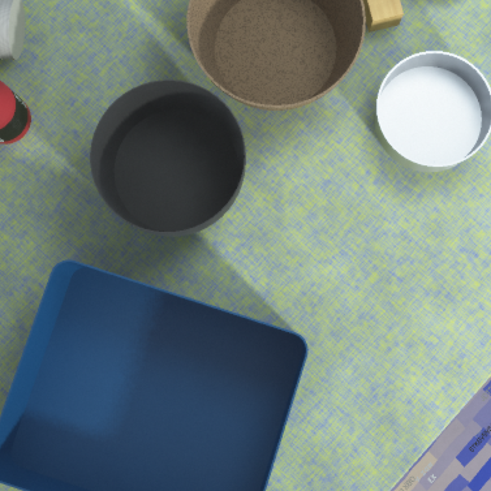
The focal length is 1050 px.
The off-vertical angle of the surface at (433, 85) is 90 deg.
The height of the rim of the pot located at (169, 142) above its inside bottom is 96 mm.
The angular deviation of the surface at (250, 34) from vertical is 90 deg.
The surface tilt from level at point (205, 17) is 78 deg.
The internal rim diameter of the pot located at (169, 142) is 149 mm.
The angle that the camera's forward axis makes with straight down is 5 deg.
